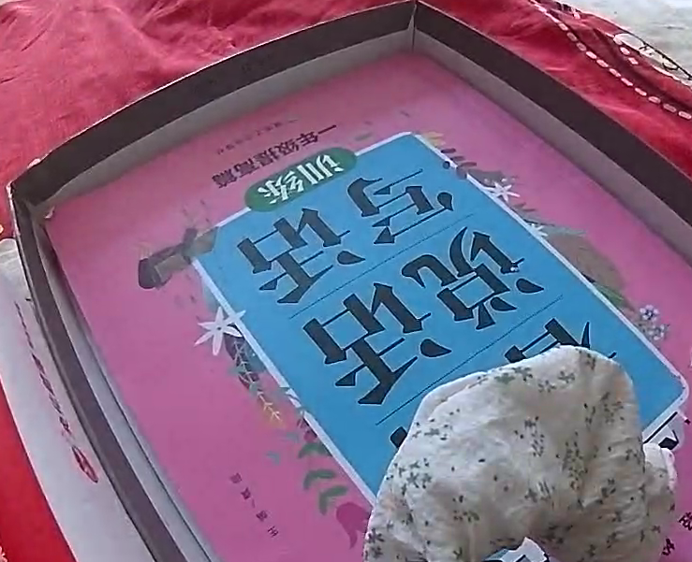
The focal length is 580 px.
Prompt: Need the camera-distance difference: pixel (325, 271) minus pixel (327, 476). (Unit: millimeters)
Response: 47

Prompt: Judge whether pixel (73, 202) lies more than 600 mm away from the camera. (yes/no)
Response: No.

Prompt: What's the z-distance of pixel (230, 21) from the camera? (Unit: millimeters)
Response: 352

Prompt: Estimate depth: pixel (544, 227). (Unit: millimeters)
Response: 224

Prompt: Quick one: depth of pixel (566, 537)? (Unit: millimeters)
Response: 110

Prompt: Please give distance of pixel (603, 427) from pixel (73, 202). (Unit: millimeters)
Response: 236

